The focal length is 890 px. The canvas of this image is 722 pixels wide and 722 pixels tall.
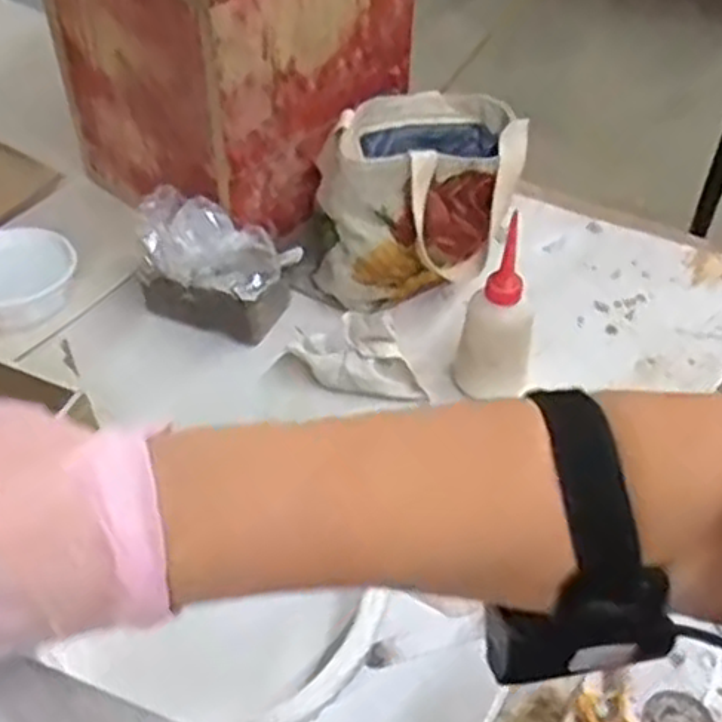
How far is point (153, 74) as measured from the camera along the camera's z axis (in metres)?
0.792

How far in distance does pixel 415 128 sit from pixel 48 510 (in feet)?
2.254

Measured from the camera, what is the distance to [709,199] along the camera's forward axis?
61.61 inches

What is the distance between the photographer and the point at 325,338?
0.815 meters

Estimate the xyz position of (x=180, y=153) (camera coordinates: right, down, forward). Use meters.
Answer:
(-0.166, -0.191, 0.826)

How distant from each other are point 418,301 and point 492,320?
0.156 meters

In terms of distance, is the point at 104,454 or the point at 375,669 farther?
the point at 375,669

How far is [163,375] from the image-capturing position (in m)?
0.805

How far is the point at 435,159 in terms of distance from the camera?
30.18 inches

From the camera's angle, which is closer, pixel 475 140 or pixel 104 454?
pixel 104 454

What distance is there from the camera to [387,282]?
2.721 ft

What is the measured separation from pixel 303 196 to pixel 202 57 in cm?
19.6

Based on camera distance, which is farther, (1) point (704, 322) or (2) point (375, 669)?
(1) point (704, 322)

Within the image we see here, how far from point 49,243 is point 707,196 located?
117.0cm

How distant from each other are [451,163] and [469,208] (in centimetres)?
5.4

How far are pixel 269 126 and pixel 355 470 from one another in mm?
582

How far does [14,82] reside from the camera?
4.342 ft

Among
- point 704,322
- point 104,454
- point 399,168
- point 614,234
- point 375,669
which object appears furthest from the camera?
point 614,234

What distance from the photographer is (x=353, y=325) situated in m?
0.767

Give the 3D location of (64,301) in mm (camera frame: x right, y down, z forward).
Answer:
(-272, -54, 825)

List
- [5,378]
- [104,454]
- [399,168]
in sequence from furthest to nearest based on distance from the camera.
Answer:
1. [399,168]
2. [5,378]
3. [104,454]

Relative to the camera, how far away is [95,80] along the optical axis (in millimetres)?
871

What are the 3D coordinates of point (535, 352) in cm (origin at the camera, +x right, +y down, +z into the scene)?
(17.2, -0.9, 86.5)
